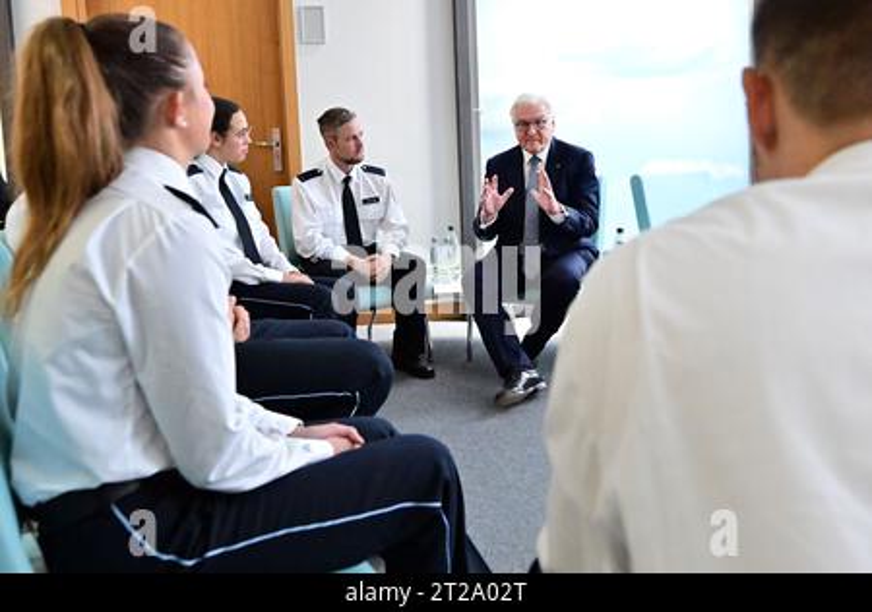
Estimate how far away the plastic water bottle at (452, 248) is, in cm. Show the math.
Endpoints: (451, 225), (455, 277)
Real span ~ 30.9 cm
Span in the image = sqrt((455 - 451)**2 + (277 - 225)**2) = 52 px
Focal length ~ 800 px
Distance from the camera = focal length * real span / span in the image = 800 * 30.9 / 52 = 475.4 cm
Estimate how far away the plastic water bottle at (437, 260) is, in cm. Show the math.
Endpoints: (438, 237), (438, 279)
Real span ~ 24.4 cm
Span in the image = 279 - 237 = 42 px
Distance from the camera = focal length * real span / span in the image = 800 * 24.4 / 42 = 464.8 cm
